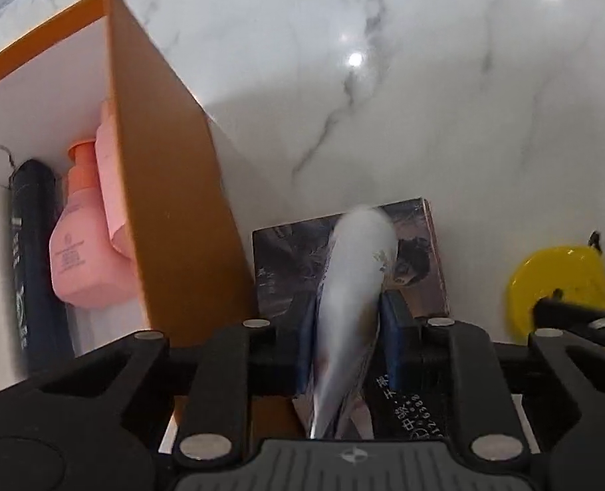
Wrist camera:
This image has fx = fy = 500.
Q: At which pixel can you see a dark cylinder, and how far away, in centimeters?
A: x=36, y=260, 25.9 cm
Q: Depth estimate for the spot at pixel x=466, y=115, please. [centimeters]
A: 25.6 cm
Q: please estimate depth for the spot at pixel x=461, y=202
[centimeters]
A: 24.3 cm
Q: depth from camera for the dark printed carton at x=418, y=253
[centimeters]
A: 21.6 cm
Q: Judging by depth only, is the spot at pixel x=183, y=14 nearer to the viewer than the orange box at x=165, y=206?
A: no
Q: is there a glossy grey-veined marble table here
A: yes
